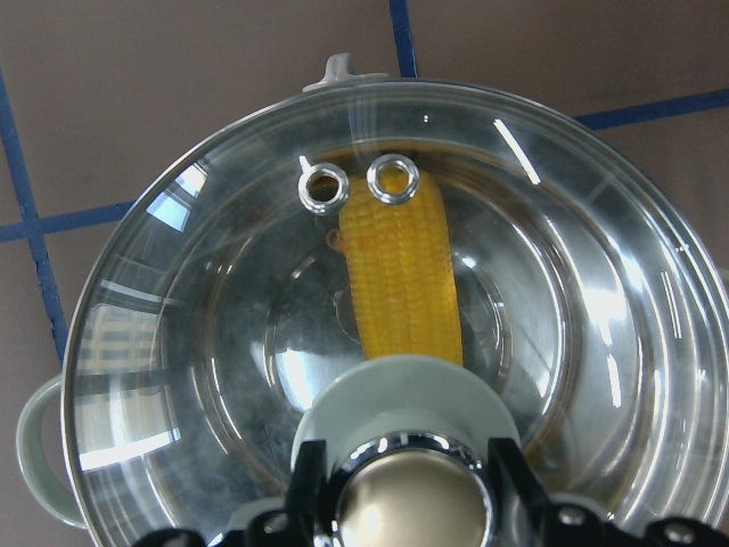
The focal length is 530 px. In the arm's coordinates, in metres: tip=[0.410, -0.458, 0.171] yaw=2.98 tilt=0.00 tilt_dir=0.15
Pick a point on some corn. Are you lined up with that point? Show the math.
Corn: pixel (395, 245)
Where the gripper would land: (406, 467)
Gap right in the picture ≈ 0.002 m
Gap up in the picture ≈ 0.064 m
Picture right, in the arm's axes = (cos(yaw), sin(yaw)) = (cos(2.98), sin(2.98)) = (-0.987, 0.161)
Picture up, in the arm's axes = (-sin(yaw), cos(yaw)) = (-0.161, -0.987)
Move = gap right × picture right + gap up × picture up = 0.002 × (-0.987, 0.161) + 0.064 × (-0.161, -0.987) = (-0.012, -0.063) m
Goal = tip + move = (0.410, -0.458) + (-0.012, -0.063) = (0.398, -0.521) m
Length of the move = √((-0.012)² + (-0.063)²) = 0.064 m
Lined up (within 0.02 m)? 0.064 ≥ 0.02, so no
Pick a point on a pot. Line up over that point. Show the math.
Pot: pixel (216, 318)
Where the gripper would land: (406, 467)
Gap right in the picture ≈ -0.079 m
Gap up in the picture ≈ 0.033 m
Picture right, in the arm's axes = (cos(yaw), sin(yaw)) = (cos(2.98), sin(2.98)) = (-0.987, 0.161)
Picture up, in the arm's axes = (-sin(yaw), cos(yaw)) = (-0.161, -0.987)
Move = gap right × picture right + gap up × picture up = -0.079 × (-0.987, 0.161) + 0.033 × (-0.161, -0.987) = (0.073, -0.045) m
Goal = tip + move = (0.410, -0.458) + (0.073, -0.045) = (0.483, -0.503) m
Length of the move = √(0.073² + (-0.045)²) = 0.086 m
Already lined up (within 0.02 m)? 0.086 ≥ 0.02, so no
